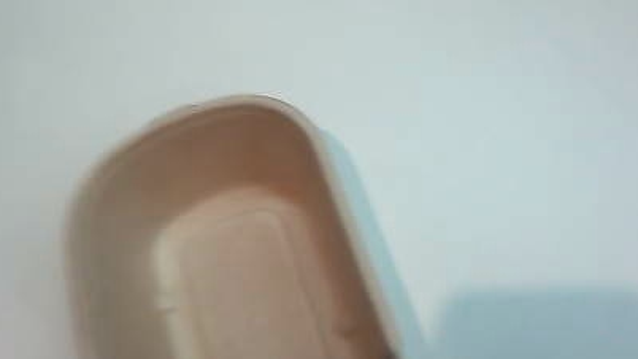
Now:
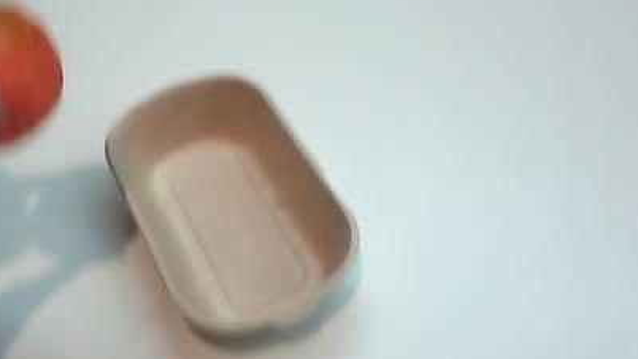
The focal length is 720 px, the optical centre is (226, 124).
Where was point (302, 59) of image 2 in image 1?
[413, 40]
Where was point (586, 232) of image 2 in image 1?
out of view
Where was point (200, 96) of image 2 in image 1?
[222, 131]
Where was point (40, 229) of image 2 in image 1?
[5, 304]
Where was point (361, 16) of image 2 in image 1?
out of view
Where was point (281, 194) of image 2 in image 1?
[342, 312]
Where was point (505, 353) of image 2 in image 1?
out of view
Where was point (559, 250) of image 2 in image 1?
out of view
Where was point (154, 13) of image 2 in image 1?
out of view
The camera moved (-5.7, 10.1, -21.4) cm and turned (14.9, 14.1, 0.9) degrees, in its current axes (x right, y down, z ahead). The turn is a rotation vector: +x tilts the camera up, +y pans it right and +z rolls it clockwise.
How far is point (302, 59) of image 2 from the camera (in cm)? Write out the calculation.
Same point in image 1: (413, 40)
Lens distortion: small
With the camera's turn undone = (413, 40) rotated by (-14.9, -14.1, -0.9) degrees = (231, 227)
Shift in y = 227 − 59 = 168 px
Pixels from centre = 227 − 124 = 103 px
Depth = (focal length × move down − pixels from centre × move ahead) / shift = (720 × 10.1 − 103 × (-21.4)) / 168 = (7272 − (-2204.2)) / 168 = 9476.2 / 168 = 56.4 cm
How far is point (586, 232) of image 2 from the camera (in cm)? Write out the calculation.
Same point in image 1: out of view, so can't triangulate
Estimated depth ≈ 43.4 cm
